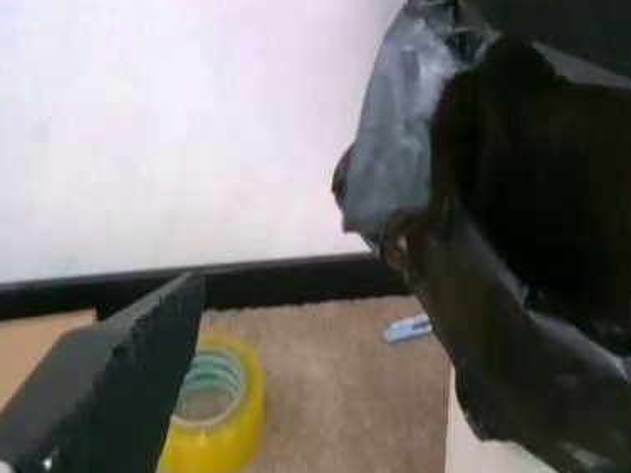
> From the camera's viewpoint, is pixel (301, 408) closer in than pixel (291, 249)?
yep
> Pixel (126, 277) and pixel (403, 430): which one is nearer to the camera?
pixel (403, 430)
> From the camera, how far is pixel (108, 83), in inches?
21.2
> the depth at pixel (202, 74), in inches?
21.5
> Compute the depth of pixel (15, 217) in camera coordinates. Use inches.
22.7
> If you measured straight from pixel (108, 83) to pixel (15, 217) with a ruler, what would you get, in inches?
5.7
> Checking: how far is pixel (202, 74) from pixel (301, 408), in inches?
10.2
